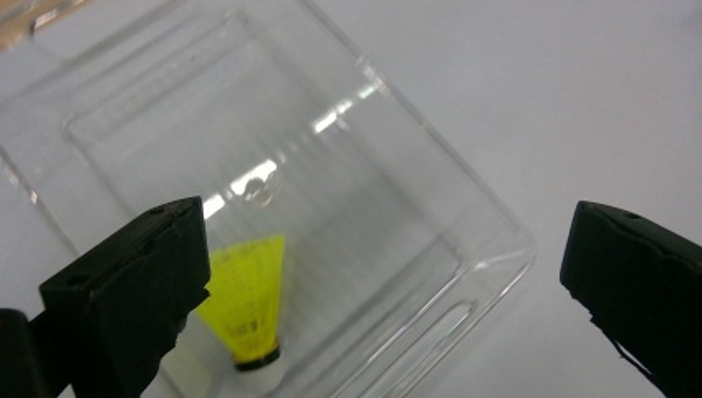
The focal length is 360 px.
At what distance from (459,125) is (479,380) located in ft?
0.557

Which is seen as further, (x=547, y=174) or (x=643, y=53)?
(x=643, y=53)

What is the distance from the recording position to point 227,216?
0.234 m

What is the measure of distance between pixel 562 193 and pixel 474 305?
0.337 ft

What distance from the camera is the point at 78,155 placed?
0.237 metres

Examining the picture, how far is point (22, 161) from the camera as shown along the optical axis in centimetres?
23.4

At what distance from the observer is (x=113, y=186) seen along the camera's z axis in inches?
9.22

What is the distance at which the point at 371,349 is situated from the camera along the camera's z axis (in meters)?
0.222

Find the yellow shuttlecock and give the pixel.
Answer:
[245, 312]

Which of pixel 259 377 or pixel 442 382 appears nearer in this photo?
pixel 259 377

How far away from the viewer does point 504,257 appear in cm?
24.0

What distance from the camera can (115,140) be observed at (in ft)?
0.790

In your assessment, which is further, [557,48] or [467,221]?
[557,48]

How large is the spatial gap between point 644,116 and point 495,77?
0.117 m

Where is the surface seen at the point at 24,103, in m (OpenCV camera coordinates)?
(-0.222, -0.065, 0.242)

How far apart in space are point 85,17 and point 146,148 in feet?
0.370

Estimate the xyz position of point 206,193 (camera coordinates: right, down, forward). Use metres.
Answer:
(-0.096, -0.004, 0.237)

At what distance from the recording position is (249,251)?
0.734 ft

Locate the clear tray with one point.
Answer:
[462, 241]
